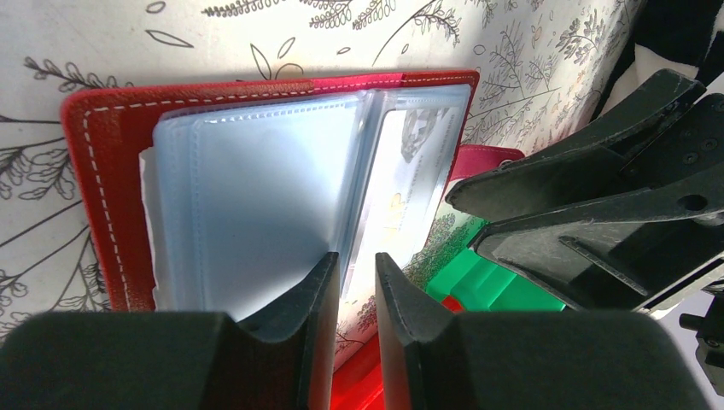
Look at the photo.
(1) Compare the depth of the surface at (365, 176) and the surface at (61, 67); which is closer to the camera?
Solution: the surface at (61, 67)
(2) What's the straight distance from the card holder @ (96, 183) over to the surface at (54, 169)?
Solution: 0.8 cm
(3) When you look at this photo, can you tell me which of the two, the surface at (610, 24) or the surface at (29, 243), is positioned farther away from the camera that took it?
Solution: the surface at (610, 24)
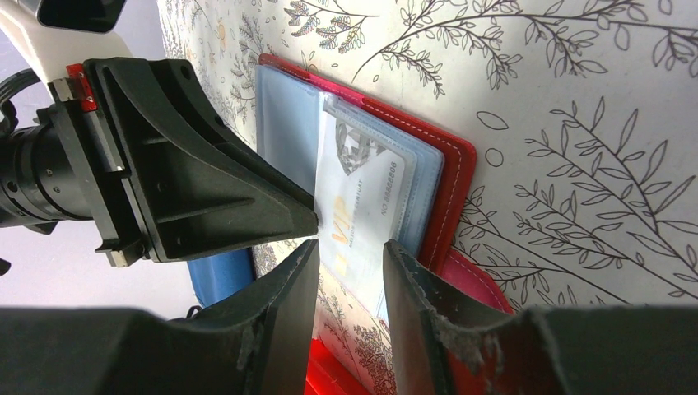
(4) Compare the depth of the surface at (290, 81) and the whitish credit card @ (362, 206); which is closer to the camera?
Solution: the whitish credit card @ (362, 206)
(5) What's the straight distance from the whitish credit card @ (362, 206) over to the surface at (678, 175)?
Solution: 10.7 cm
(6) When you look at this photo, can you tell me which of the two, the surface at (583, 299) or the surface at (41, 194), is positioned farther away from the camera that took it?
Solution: the surface at (41, 194)
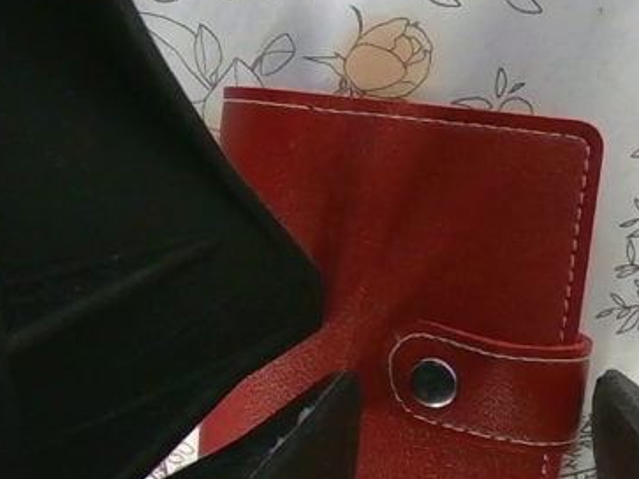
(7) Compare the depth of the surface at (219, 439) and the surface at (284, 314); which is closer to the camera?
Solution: the surface at (284, 314)
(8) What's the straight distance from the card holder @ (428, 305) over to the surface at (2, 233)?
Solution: 7.7 cm
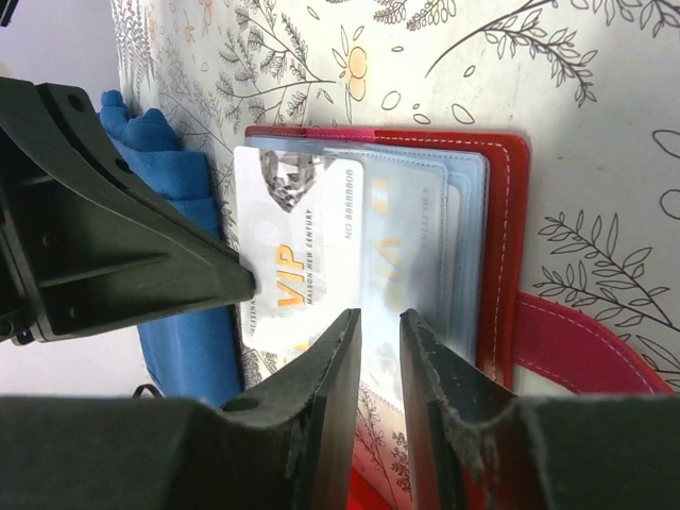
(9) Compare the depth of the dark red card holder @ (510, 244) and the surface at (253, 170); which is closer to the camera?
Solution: the dark red card holder @ (510, 244)
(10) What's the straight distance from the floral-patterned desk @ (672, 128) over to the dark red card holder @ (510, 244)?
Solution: 4.4 cm
